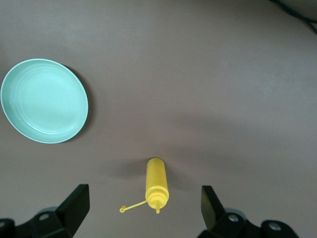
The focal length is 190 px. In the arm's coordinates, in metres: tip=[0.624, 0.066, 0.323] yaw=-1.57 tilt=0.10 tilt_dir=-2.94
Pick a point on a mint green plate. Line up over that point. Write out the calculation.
Mint green plate: at (45, 101)
Spot straight below the gripper: (151, 116)
Error right in the image: about -0.257 m
Error up in the image: about 0.041 m
Image right, in the arm's axes = (cos(yaw), sin(yaw)) = (cos(-1.57), sin(-1.57)) = (0.001, -1.000)
Image up, in the arm's axes = (-sin(yaw), cos(yaw)) = (1.000, 0.001)
Move = error right * image right + error up * image up = -0.257 * (0.001, -1.000) + 0.041 * (1.000, 0.001) = (0.041, 0.257) m
Target = tip + move = (0.624, 0.066) + (0.041, 0.257) = (0.665, 0.323) m
Distance to move = sqrt(0.041^2 + 0.257^2) = 0.260 m
Lined up already (within 0.02 m)? 0.260 >= 0.02, so no
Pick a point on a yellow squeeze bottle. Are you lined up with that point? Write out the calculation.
Yellow squeeze bottle: at (157, 184)
Spot straight below the gripper: (151, 116)
Error right in the image: about 0.011 m
Error up in the image: about -0.118 m
Image right, in the arm's axes = (cos(yaw), sin(yaw)) = (cos(-1.57), sin(-1.57)) = (0.001, -1.000)
Image up, in the arm's axes = (-sin(yaw), cos(yaw)) = (1.000, 0.001)
Move = error right * image right + error up * image up = 0.011 * (0.001, -1.000) + (-0.118) * (1.000, 0.001) = (-0.118, -0.011) m
Target = tip + move = (0.624, 0.066) + (-0.118, -0.011) = (0.506, 0.055) m
Distance to move = sqrt((-0.118)^2 + (-0.011)^2) = 0.119 m
Lined up (within 0.02 m)? 0.119 >= 0.02, so no
